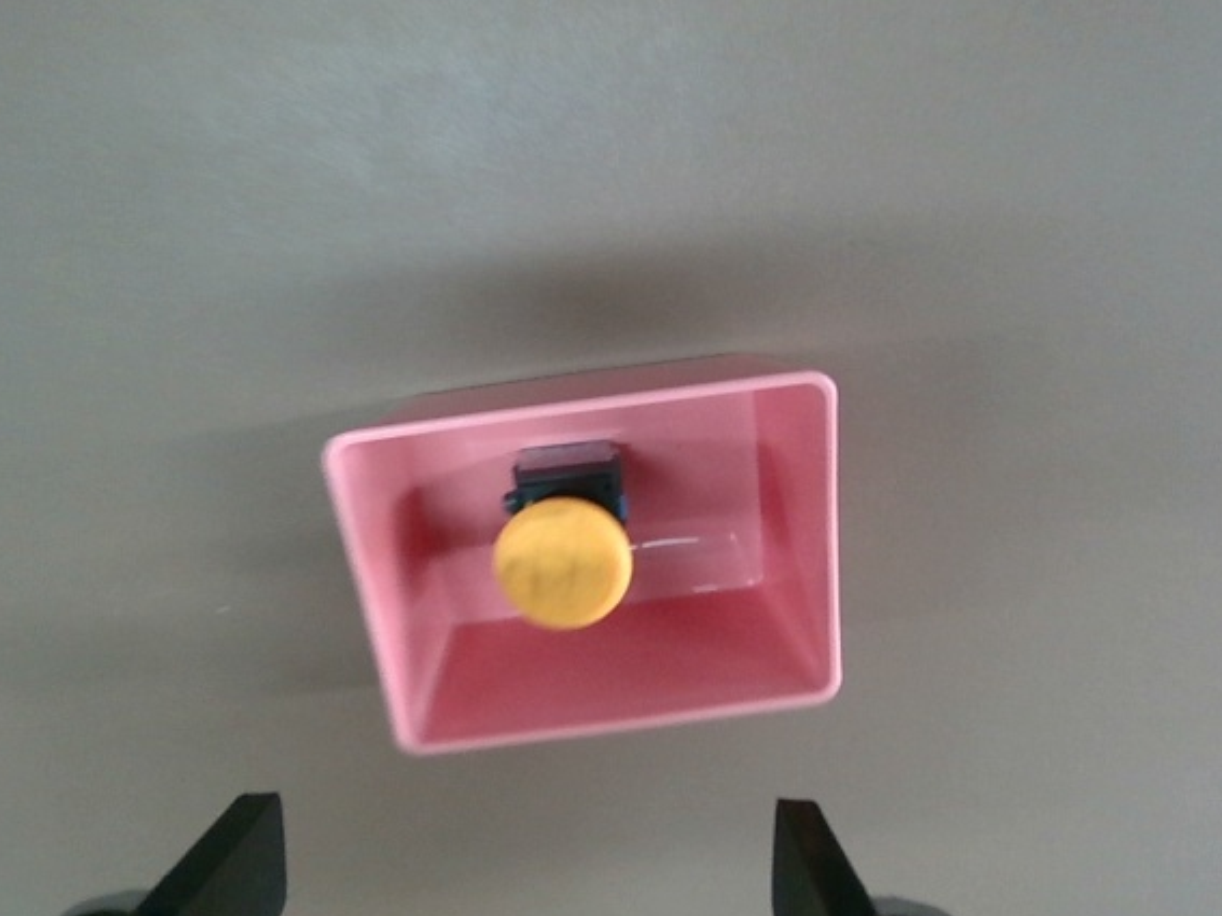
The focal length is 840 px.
width of the yellow button (centimetres)?
~3.9 cm
What distance is the yellow button from the camera at (centimetres)?
~23.6 cm
